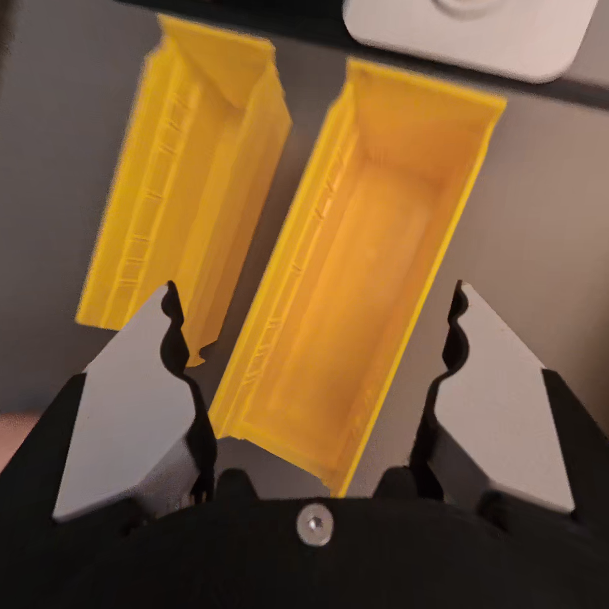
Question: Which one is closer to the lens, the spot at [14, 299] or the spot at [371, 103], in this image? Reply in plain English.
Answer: The spot at [371, 103] is nearer.

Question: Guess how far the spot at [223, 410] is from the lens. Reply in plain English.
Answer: The spot at [223, 410] sits about 0.242 metres away.

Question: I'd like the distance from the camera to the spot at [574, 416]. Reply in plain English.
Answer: Roughly 0.069 metres.

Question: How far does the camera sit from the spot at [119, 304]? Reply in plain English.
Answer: Close to 0.344 metres.

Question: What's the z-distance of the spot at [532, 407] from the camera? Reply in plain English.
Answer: I'd estimate 0.071 metres.

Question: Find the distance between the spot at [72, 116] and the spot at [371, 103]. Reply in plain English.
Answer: My estimate is 0.405 metres.

